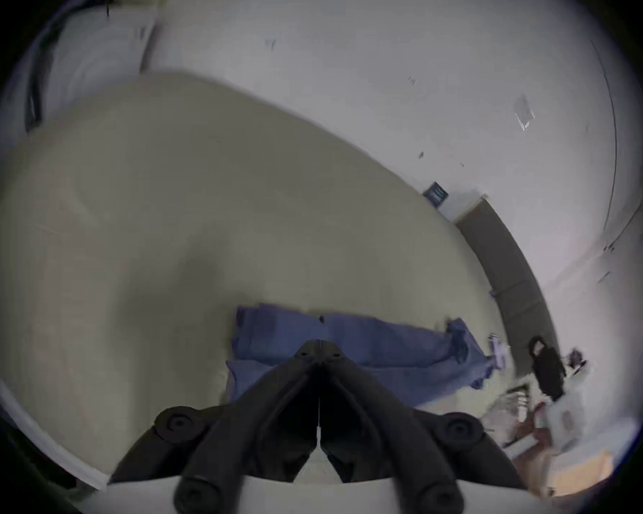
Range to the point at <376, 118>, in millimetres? 833
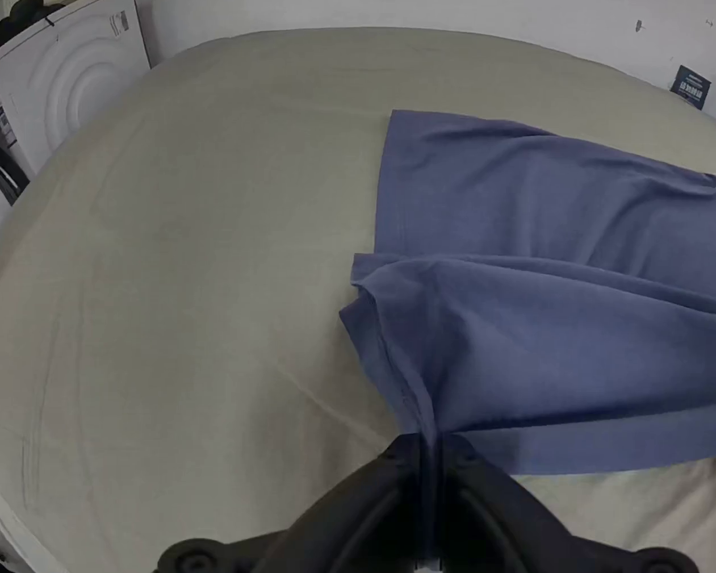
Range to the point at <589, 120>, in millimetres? 320
